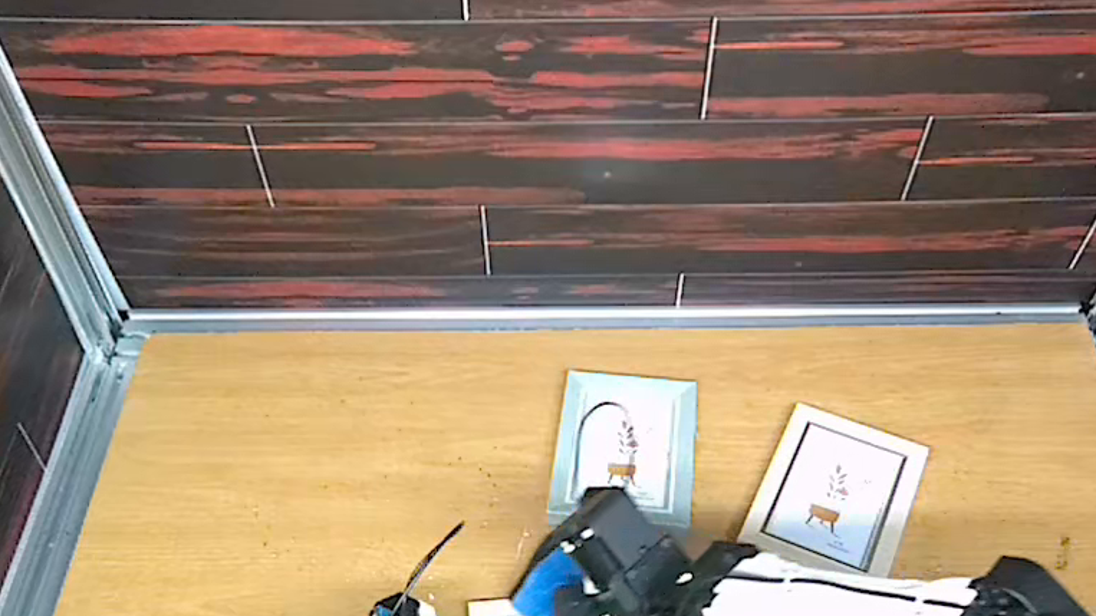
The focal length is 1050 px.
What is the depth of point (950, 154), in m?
1.084
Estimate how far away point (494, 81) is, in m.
0.997
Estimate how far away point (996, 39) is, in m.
0.977
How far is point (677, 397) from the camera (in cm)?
114.2
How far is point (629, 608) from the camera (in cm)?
77.4
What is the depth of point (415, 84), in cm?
100.5
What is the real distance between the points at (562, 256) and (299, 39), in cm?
36.7
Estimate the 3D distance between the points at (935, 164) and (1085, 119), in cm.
14.5
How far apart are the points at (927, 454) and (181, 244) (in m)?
0.846
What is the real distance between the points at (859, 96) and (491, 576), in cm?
58.6
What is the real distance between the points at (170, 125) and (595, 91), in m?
0.427
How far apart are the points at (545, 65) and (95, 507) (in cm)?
63.3
